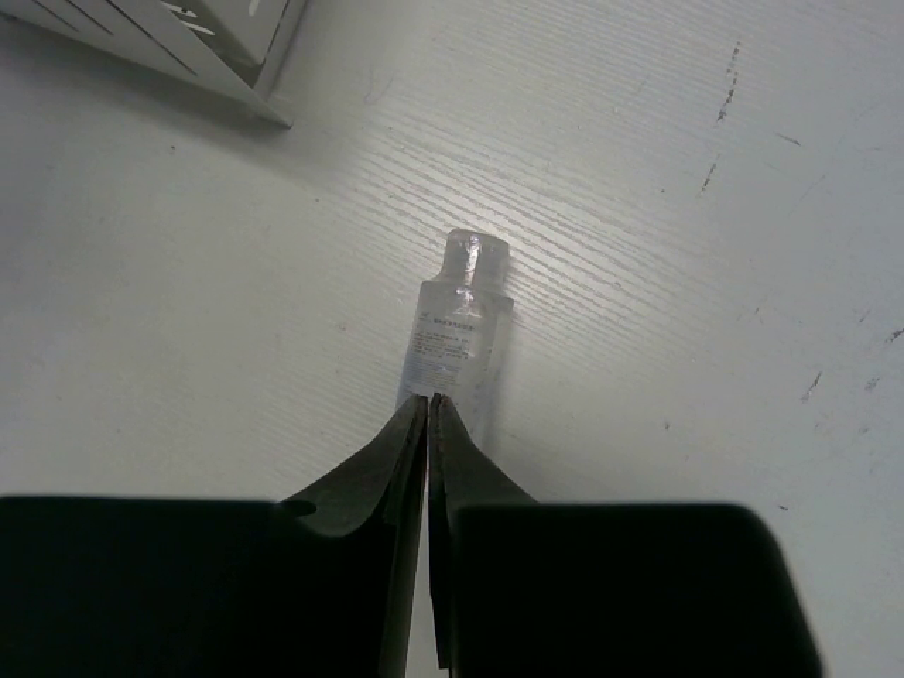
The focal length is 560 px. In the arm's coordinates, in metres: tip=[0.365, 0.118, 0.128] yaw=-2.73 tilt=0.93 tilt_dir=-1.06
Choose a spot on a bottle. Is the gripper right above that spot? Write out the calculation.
Bottle: pixel (462, 318)
Spot straight below the gripper: (461, 395)
Error right in the image ≈ 0.001 m
Error up in the image ≈ 0.031 m
Image right, in the arm's axes = (cos(yaw), sin(yaw)) = (cos(-2.73), sin(-2.73)) = (-0.916, -0.400)
Image up, in the arm's axes = (-sin(yaw), cos(yaw)) = (0.400, -0.916)
Move = error right * image right + error up * image up = 0.001 * (-0.916, -0.400) + 0.031 * (0.400, -0.916) = (0.011, -0.029) m
Goal = tip + move = (0.365, 0.118) + (0.011, -0.029) = (0.376, 0.089) m
Distance to move = sqrt(0.011^2 + (-0.029)^2) = 0.031 m
Lined up (within 0.02 m)? 0.031 >= 0.02, so no
